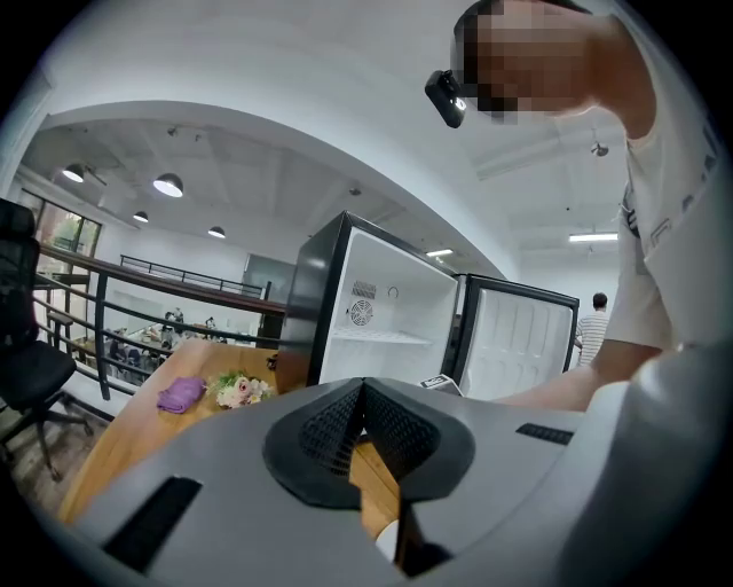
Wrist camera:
delta depth the surface at <422, 146> vs the surface at <294, 145>?
52.0 cm
Between the surface at <294, 145> and the surface at <238, 193>, how far is it?
309.3 cm
How far into the scene is the surface at <513, 366>, counting from the camera?
38.9 cm
Estimate depth: the surface at <238, 193>.
296.3 cm
What's the camera depth reading for the surface at <482, 384>?
41.1 cm
How far from the camera would you say the surface at <451, 385> is?
29.1 cm
Guess how far the surface at <225, 382> is from the lens.
31.5 cm
